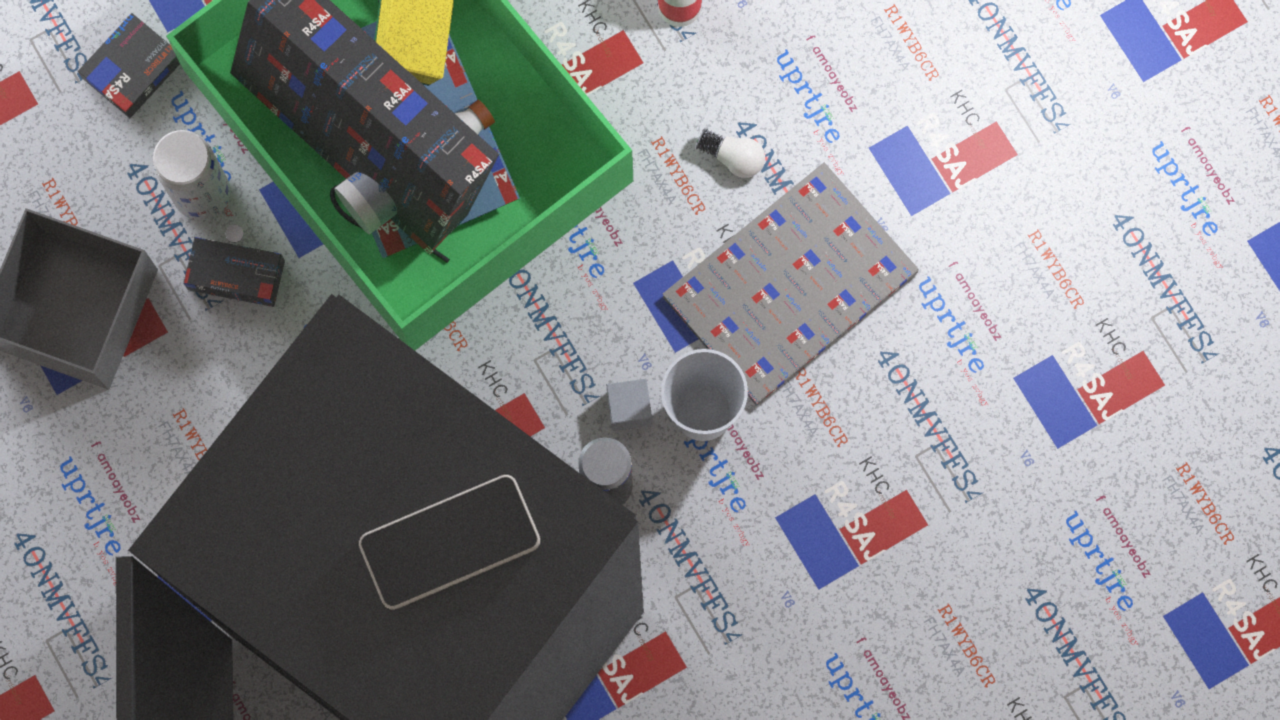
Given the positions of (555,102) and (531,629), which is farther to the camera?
(555,102)

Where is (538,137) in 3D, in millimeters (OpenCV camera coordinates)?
(-109, -238, 3210)

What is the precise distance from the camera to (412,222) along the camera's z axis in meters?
3.11

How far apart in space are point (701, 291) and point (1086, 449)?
435 mm

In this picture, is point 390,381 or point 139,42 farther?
point 139,42

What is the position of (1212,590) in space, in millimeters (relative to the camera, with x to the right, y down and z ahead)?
(592, 238, 3104)

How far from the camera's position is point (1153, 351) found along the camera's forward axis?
315.8cm

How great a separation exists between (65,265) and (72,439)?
188 mm

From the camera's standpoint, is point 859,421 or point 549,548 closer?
point 549,548

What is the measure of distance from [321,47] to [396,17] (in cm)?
14.8

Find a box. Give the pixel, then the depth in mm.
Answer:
[130, 65], 3206 mm

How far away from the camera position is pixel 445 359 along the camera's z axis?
316.3cm

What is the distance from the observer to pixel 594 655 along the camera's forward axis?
293.9 cm

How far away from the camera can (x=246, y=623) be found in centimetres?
250.7

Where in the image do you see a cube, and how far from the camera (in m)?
(629, 404), 3.108 m

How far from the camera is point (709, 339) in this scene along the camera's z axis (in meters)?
3.15

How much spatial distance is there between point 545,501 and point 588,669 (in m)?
0.49

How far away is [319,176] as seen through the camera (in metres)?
3.20

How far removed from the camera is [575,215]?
315.1 cm
